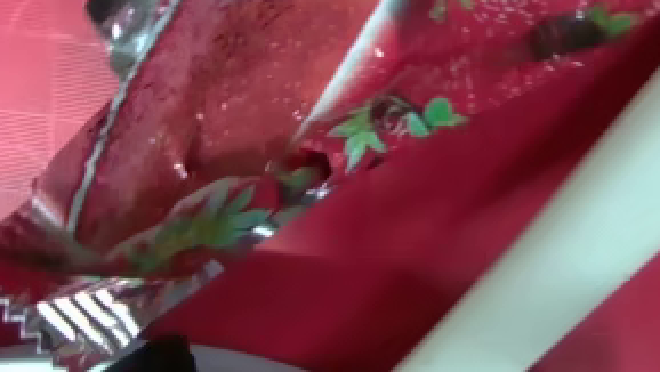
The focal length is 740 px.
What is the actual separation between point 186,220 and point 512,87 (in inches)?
1.85

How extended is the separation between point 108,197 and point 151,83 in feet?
0.053

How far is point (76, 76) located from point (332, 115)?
0.043m

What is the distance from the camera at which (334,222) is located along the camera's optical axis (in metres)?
0.122

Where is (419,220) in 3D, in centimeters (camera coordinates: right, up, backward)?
(1.4, -0.5, -12.0)

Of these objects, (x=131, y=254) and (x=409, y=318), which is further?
(x=409, y=318)

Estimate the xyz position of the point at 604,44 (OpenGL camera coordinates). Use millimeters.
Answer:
(38, 19, -96)

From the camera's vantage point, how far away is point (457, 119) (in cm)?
10.1

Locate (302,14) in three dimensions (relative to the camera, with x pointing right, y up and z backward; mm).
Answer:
(-4, 23, -102)

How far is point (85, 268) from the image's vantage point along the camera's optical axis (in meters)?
0.105

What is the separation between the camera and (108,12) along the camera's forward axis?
10.3cm

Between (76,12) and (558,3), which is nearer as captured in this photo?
(558,3)

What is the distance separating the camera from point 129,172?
0.345 ft

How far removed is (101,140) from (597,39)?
0.068 metres

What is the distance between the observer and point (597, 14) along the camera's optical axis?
0.311 ft

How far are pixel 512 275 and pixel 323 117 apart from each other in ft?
0.113

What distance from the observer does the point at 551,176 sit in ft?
0.373

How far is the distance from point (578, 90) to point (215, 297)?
0.068 m

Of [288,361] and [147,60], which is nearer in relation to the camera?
[147,60]

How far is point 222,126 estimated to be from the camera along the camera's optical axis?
10.5cm

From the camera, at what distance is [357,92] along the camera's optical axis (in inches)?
4.10
